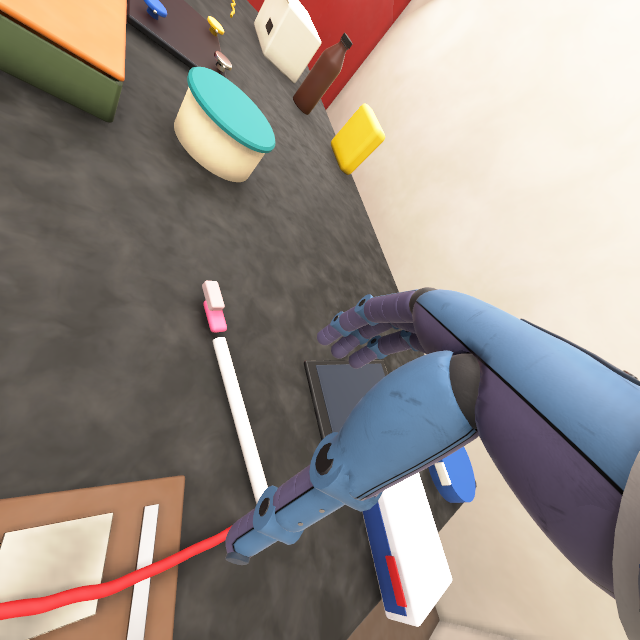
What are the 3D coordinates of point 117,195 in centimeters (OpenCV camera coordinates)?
(-25.9, -16.0, 35.0)

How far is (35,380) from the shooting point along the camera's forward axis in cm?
22.7

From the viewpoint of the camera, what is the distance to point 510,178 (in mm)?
1314

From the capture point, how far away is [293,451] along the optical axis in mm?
365

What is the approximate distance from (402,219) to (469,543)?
1.735 meters

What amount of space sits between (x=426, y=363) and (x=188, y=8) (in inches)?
41.00

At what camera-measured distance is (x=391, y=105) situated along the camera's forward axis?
1.845 meters

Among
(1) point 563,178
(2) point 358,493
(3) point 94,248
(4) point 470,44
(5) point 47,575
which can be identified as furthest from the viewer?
(4) point 470,44

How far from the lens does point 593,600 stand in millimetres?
997

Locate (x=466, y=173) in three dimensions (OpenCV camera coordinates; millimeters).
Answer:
(782, -782, 1459)

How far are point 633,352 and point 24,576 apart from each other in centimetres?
155.6

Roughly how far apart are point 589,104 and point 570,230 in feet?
1.741

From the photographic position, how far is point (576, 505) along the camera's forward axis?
50 mm

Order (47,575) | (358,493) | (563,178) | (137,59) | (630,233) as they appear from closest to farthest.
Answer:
1. (358,493)
2. (47,575)
3. (137,59)
4. (630,233)
5. (563,178)

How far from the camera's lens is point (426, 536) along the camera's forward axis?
39.7cm

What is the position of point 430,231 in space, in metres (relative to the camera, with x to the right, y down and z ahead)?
(0.633, -0.507, 1.567)

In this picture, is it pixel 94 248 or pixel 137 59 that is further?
pixel 137 59

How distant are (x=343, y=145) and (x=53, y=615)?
3.858ft

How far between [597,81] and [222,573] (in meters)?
1.948

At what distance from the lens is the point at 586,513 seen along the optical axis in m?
0.049

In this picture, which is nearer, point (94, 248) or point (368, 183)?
point (94, 248)

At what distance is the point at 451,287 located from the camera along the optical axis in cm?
145.5

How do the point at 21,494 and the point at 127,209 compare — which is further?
the point at 127,209
